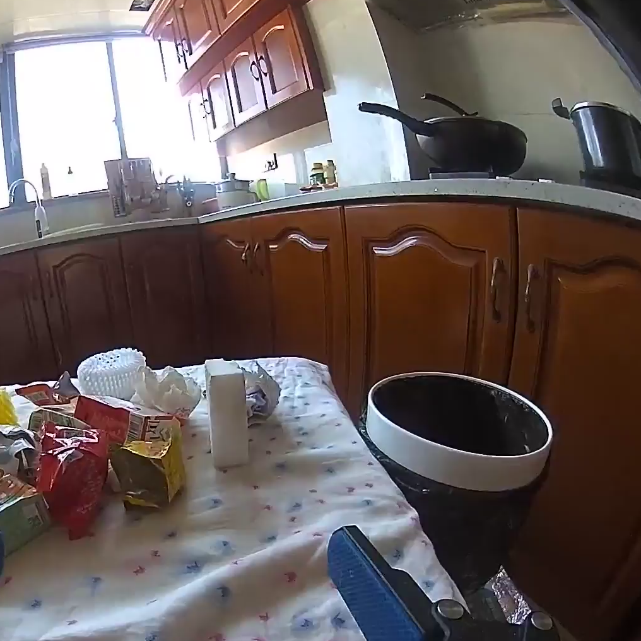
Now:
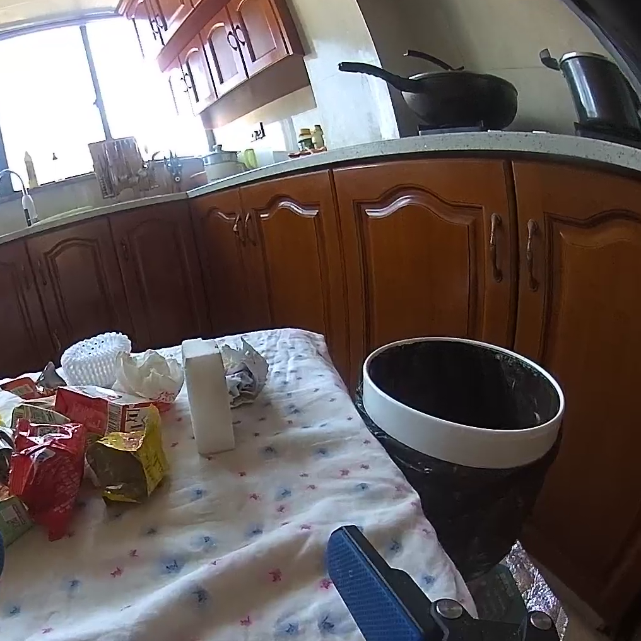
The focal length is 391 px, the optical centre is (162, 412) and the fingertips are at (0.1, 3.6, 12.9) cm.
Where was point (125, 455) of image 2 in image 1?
[148, 462]
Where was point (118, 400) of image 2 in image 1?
[138, 411]
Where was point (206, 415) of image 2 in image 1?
[225, 431]
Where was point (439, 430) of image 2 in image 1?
[437, 454]
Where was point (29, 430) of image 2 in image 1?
[56, 432]
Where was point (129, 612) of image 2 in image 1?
[155, 606]
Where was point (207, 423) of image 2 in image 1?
[225, 438]
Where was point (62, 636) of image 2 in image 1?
[89, 627]
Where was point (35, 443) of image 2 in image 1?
[62, 445]
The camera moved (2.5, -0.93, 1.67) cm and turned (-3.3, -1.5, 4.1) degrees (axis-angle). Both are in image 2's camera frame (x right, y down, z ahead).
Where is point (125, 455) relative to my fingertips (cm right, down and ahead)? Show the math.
Same point in image 1: (148, 462)
Lens distortion: small
Without the rotation = (148, 462) rotated by (3.3, 1.5, -4.1) degrees = (161, 440)
Disparity in x = 161 - 125 = 36 px
Pixels from centre = 161 - 162 = -1 px
Depth = (focal length * move right - pixels from centre * move ahead) / disparity = (391 * 2.5 - (-1) * 1.67) / 36 = (977.5 - (-1.67)) / 36 = 979.17 / 36 = 27.2 cm
Right of the camera = (x - centre x) * depth / focal length = (125 - 162) * 27.2 / 391 = -2.6 cm
Down from the camera = (y - centre y) * depth / focal length = (455 - 412) * 27.2 / 391 = 3.0 cm
Offset = (right, down, depth) - fingertips = (-2.6, 3.0, 27.2) - (0.1, 3.6, 12.9) = (-2.7, -0.6, 14.3) cm
Would closing now pinch that exact spot? no
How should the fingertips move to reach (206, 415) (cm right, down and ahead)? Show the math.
Same point in image 1: (225, 431)
Lens distortion: small
Without the rotation = (225, 431) rotated by (3.3, 1.5, -4.1) degrees = (236, 404)
Disparity in x = 236 - 206 = 30 px
Pixels from centre = 236 - 162 = 74 px
Depth = (focal length * move right - pixels from centre * move ahead) / disparity = (391 * 2.5 - 74 * 1.67) / 30 = (977.5 - 123.58) / 30 = 853.92 / 30 = 28.5 cm
Right of the camera = (x - centre x) * depth / focal length = (206 - 162) * 28.5 / 391 = 3.2 cm
Down from the camera = (y - centre y) * depth / focal length = (415 - 412) * 28.5 / 391 = 0.2 cm
Offset = (right, down, depth) - fingertips = (3.2, 0.2, 28.5) - (0.1, 3.6, 12.9) = (3.1, -3.4, 15.6) cm
Would closing now pinch that exact spot? no
